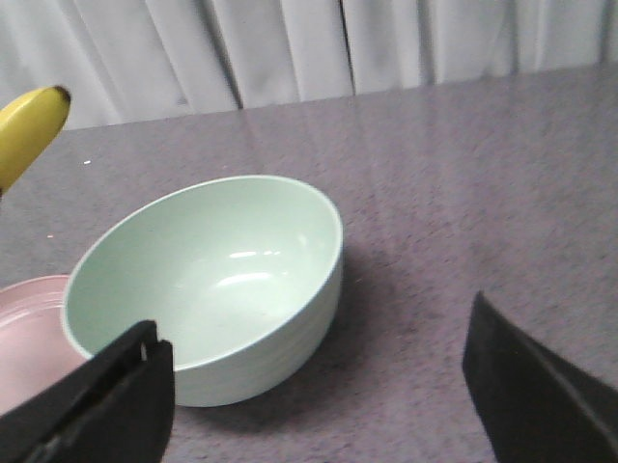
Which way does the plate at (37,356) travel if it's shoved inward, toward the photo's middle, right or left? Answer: right
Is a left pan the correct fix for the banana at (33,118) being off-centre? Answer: yes
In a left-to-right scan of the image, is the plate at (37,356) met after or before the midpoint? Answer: before
